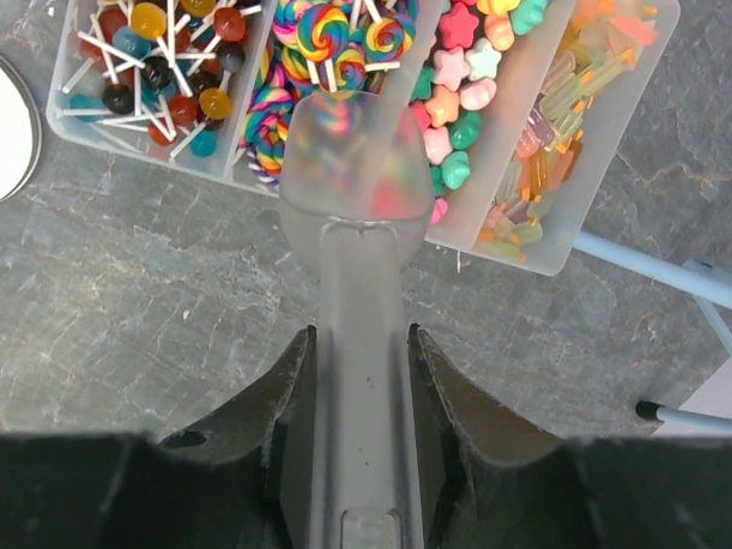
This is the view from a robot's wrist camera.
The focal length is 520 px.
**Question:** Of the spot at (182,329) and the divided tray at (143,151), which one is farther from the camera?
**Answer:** spot at (182,329)

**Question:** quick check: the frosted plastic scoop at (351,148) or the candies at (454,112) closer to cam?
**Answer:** frosted plastic scoop

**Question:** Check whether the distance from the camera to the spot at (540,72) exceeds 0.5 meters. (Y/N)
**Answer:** N

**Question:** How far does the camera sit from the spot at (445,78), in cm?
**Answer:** 29.5

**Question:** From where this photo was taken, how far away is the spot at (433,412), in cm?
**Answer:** 8.8

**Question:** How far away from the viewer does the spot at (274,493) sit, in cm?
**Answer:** 6.4

